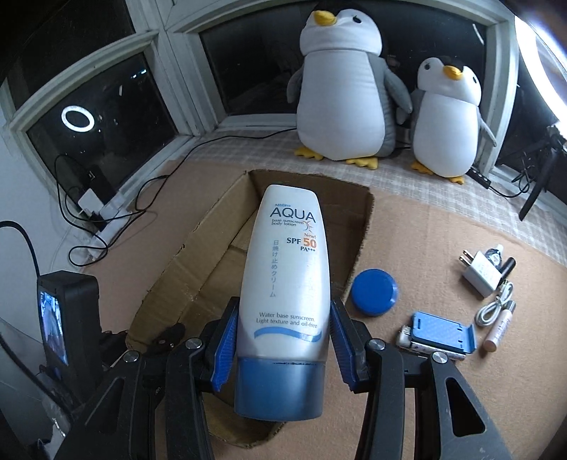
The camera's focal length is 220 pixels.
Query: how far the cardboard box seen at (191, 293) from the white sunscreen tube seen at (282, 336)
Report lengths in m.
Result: ~0.187 meters
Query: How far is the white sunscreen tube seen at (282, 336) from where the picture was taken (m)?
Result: ~0.089 meters
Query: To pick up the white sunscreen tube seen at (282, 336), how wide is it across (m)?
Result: ~0.044 meters
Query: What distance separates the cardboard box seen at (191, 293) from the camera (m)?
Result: ~0.240 meters
